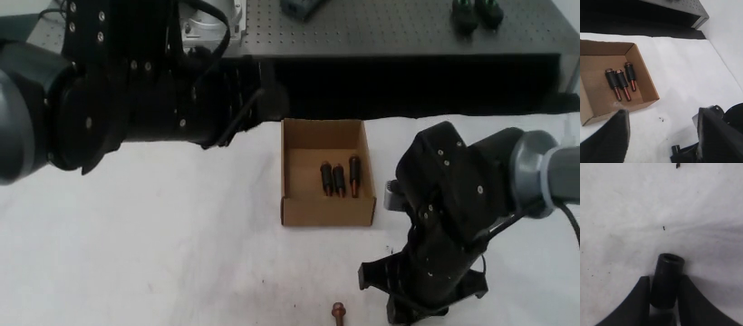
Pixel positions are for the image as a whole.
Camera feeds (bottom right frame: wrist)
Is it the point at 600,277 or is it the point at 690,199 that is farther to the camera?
the point at 600,277

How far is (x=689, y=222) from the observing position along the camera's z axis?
4.49 inches

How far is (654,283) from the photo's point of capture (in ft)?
0.366

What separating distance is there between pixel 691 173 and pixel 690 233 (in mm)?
40

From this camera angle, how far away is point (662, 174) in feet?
0.363

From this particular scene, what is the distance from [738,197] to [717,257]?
42 mm

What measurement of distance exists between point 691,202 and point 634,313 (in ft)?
0.248

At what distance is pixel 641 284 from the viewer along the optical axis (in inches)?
4.04

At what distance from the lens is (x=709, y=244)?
0.115 meters

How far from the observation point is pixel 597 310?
0.138 meters

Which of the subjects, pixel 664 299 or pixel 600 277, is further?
pixel 600 277

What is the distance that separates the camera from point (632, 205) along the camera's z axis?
0.118 metres

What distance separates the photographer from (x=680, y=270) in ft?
0.357

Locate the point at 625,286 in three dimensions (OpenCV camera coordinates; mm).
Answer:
(-28, 32, 131)

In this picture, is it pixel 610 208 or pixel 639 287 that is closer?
pixel 639 287

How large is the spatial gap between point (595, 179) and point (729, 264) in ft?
0.367

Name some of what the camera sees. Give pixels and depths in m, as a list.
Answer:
- sleeve (669, 264): 0.105 m

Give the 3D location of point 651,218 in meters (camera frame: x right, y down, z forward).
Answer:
(-0.007, -0.019, 0.117)
